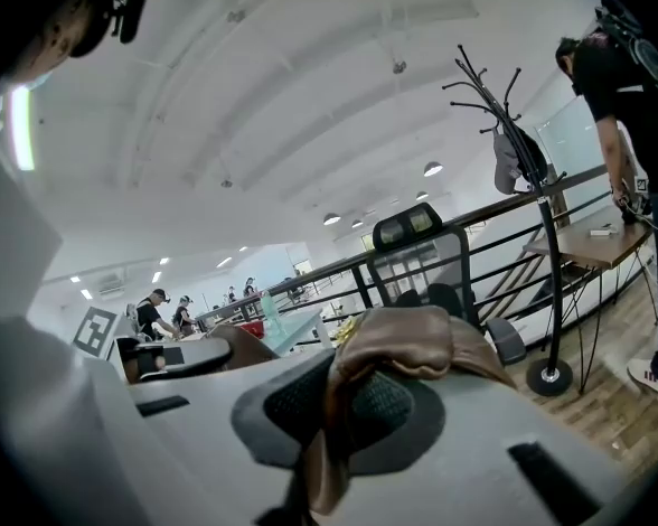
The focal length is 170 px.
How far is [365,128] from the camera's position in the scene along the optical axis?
2.982 metres

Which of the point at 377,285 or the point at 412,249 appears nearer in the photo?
the point at 412,249

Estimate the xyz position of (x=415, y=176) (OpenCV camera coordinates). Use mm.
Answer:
(2534, -2595, 4329)

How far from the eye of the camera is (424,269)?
72.6cm

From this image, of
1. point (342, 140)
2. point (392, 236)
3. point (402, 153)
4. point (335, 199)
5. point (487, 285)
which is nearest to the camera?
point (392, 236)

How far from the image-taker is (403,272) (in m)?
0.794

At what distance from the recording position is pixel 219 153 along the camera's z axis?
2388 millimetres

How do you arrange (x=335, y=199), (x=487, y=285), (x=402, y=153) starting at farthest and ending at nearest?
1. (x=335, y=199)
2. (x=402, y=153)
3. (x=487, y=285)

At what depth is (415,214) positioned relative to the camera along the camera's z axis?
2.462 ft

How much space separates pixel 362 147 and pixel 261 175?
2.406m

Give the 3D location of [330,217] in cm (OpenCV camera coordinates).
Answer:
(4.0, -127.9, 467.2)

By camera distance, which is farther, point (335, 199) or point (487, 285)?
point (335, 199)

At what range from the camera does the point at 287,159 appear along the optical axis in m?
3.334

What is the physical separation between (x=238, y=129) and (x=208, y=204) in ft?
6.298

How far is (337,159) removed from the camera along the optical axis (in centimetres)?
375.8

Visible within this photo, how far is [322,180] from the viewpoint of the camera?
14.357 ft

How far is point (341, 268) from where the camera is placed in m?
1.168

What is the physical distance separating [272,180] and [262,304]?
377.6 centimetres

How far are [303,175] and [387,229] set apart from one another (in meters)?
3.887

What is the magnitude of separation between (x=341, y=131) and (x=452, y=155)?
302.5 cm

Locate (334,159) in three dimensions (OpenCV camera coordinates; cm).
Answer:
(9.7, -251.3, 374.0)

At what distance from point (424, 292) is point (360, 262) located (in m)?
0.479

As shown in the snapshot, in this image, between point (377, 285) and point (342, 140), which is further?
point (342, 140)
